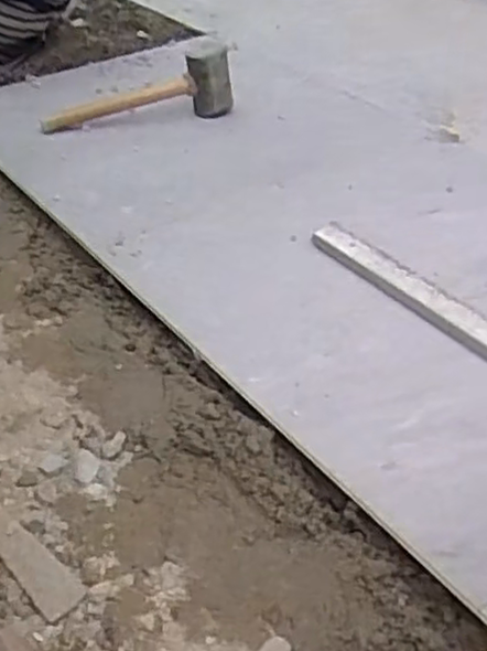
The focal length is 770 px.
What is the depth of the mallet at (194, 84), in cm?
124.4
